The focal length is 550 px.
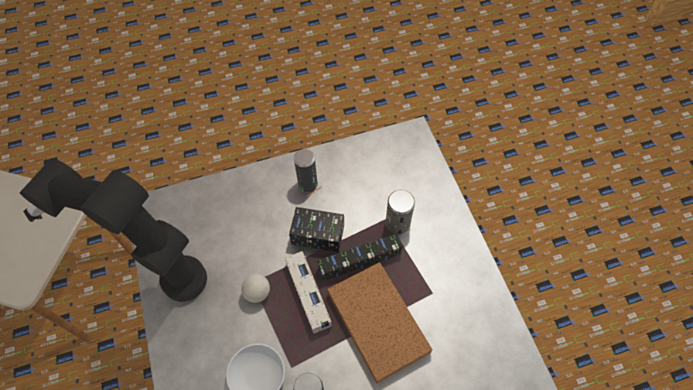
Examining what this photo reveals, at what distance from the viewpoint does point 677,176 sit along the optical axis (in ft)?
8.125

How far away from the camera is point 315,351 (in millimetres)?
1265

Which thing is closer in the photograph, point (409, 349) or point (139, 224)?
point (139, 224)

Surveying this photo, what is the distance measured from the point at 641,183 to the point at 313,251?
1.775 m

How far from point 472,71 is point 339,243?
5.747ft

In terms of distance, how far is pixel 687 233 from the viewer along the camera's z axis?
7.672ft

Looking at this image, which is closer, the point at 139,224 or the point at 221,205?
the point at 139,224

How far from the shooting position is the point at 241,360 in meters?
1.245

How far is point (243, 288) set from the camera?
50.59 inches

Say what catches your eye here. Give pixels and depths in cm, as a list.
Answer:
- box [317, 229]: 134.7 cm
- ball [255, 288]: 127.4 cm

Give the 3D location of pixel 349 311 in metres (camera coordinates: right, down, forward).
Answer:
(0.006, 0.270, 1.275)

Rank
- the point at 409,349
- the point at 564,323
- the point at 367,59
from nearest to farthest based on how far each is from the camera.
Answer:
the point at 409,349
the point at 564,323
the point at 367,59

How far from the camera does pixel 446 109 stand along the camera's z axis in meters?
2.675

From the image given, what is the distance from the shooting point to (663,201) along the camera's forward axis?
7.920 feet

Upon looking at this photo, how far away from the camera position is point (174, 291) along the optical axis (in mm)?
1305

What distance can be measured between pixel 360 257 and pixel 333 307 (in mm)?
135

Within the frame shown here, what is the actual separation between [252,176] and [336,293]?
0.420m

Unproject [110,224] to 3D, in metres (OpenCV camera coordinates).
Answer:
(-0.425, 0.052, 0.994)
